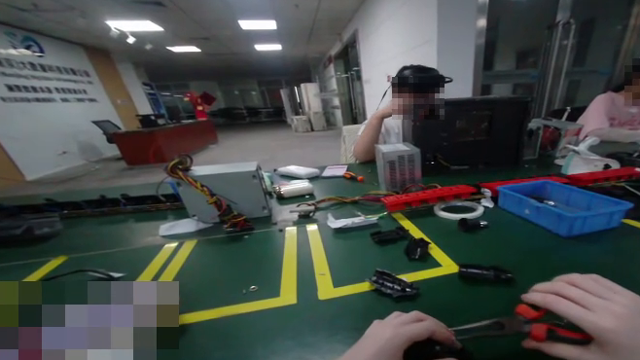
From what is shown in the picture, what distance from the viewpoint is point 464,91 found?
111.93 inches

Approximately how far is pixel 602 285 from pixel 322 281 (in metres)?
0.324

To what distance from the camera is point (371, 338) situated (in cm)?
24.7

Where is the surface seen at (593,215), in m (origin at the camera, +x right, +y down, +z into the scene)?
(0.446, 0.073, 0.429)

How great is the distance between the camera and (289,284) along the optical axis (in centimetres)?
43.3

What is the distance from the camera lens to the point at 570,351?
20.8 cm

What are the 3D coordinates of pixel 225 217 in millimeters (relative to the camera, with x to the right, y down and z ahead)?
(-169, 97, 623)

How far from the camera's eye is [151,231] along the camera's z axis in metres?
0.809

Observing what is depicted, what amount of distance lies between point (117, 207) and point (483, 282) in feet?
3.033

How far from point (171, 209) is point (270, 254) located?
1.647ft

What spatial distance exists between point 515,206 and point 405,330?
0.442 metres

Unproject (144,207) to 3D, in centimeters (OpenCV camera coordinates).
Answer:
(-44.8, 10.5, 92.6)

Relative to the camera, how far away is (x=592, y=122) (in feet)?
4.308

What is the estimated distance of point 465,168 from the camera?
36.94 inches

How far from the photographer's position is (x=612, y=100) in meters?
1.366

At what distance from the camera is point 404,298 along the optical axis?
1.147 ft
